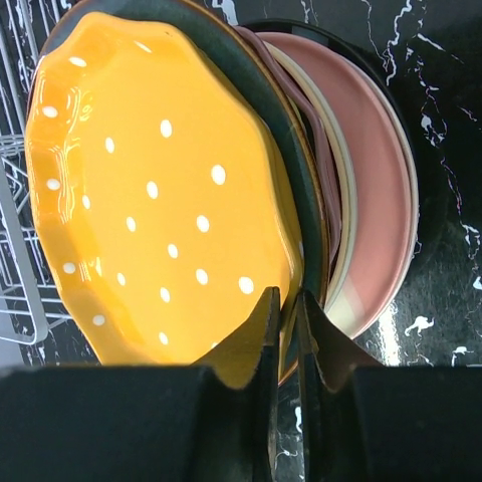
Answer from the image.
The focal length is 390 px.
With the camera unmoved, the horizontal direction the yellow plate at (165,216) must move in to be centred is right.
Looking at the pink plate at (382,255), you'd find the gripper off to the left in this shot.
